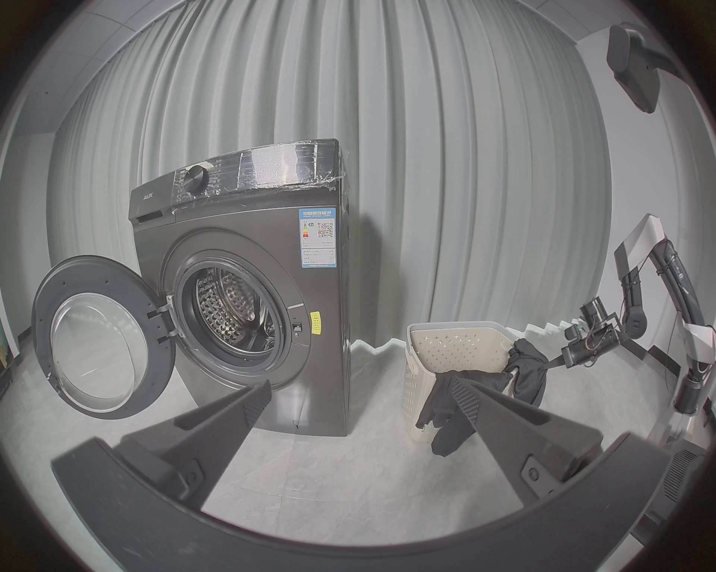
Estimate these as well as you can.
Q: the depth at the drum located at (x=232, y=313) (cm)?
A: 65.4
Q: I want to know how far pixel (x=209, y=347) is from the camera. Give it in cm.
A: 47.9
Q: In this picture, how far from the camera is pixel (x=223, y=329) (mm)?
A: 579
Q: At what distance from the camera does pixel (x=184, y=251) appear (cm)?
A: 36.9
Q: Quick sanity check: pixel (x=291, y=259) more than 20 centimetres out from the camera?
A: Yes
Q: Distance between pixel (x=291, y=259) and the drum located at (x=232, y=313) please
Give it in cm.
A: 48.0
